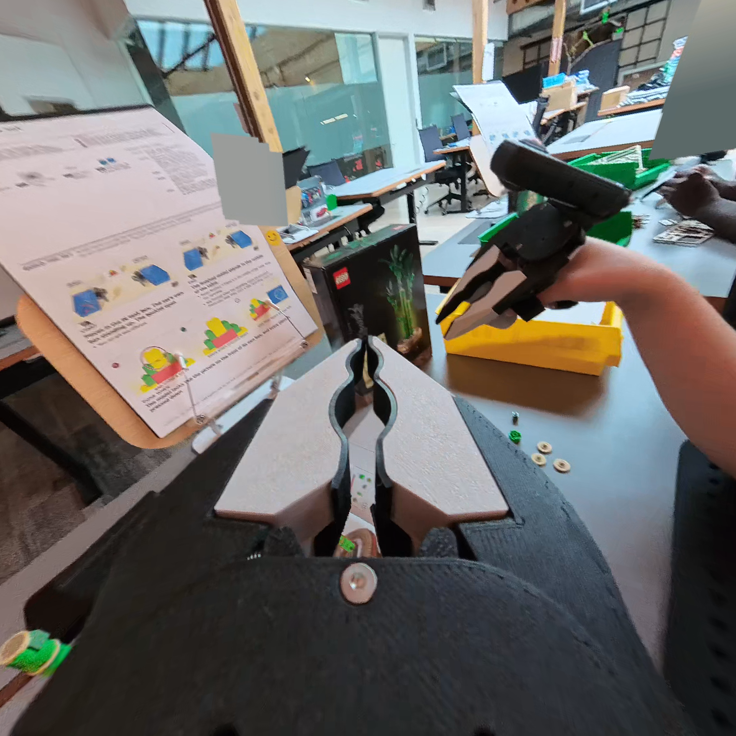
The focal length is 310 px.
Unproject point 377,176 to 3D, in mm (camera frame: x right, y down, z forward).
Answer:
(89, -1893, 3052)

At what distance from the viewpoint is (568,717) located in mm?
38

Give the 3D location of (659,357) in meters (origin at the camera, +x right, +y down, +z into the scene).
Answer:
(0.269, -0.010, 0.285)

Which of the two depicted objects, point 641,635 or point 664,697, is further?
point 641,635

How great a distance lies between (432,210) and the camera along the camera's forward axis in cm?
475.4

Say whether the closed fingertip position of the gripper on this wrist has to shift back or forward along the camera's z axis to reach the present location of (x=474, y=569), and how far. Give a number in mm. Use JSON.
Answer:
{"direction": "back", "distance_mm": 101}

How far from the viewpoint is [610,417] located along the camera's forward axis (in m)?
0.447

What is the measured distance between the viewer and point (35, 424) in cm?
215.5

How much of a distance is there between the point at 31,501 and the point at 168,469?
1.780 metres

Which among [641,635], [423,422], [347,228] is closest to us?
[423,422]

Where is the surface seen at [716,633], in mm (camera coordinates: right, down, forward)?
(279, 213, 247)

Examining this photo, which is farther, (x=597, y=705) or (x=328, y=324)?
(x=328, y=324)

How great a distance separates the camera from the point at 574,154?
1501 mm

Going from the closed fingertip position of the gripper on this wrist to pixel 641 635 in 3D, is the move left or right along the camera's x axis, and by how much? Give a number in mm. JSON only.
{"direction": "right", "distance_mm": 239}

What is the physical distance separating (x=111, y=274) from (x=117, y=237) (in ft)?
0.154

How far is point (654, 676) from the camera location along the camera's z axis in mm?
44

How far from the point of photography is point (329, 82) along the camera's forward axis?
4585 mm

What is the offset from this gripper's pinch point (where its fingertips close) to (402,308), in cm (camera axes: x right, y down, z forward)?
(6.2, -9.1, 39.1)

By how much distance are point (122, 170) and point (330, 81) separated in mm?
5817

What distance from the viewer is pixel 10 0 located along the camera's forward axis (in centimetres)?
265.3

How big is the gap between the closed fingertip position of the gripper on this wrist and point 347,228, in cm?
231.2

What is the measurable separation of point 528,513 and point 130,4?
4824mm

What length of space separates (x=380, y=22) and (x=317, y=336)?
6.964 metres

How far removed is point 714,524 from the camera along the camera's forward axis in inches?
11.98

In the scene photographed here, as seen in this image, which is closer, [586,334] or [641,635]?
[641,635]

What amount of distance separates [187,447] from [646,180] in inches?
66.53

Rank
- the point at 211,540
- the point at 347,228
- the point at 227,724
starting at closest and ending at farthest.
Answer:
the point at 227,724 < the point at 211,540 < the point at 347,228
